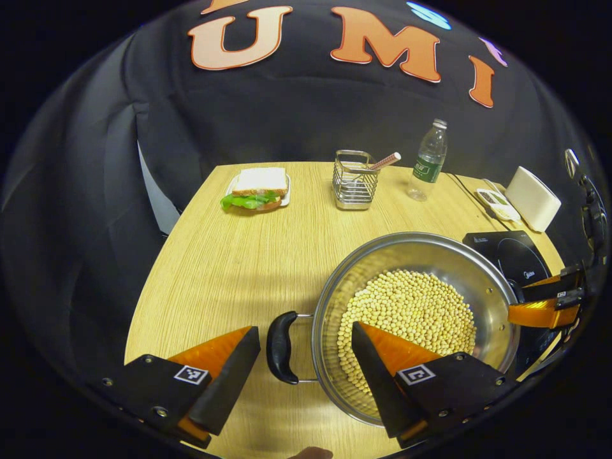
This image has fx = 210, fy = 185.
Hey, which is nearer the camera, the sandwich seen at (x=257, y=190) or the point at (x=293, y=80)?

The sandwich seen at (x=257, y=190)

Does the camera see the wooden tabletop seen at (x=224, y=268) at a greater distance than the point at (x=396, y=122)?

No

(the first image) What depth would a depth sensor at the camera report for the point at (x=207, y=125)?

About 43.2 centimeters

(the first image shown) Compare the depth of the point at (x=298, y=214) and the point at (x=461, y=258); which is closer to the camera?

The point at (x=461, y=258)

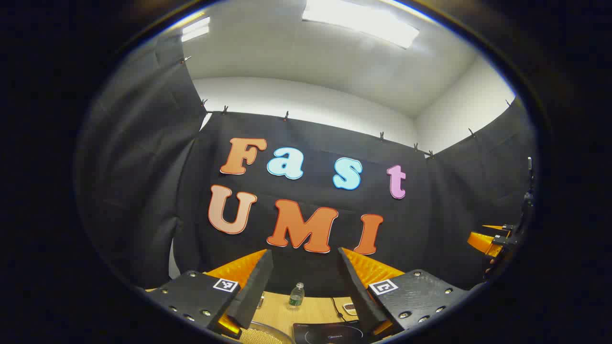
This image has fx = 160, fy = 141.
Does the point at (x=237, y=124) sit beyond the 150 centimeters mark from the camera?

No

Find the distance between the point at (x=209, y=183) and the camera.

About 84.6 centimeters

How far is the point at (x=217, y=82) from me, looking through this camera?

About 209.4 centimeters

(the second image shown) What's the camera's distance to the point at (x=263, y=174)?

About 91.6 centimeters

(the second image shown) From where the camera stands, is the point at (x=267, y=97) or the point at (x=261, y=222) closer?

The point at (x=261, y=222)

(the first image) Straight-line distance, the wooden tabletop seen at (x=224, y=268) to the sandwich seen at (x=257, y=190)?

About 15.1 centimeters

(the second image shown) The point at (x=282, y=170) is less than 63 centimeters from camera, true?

No

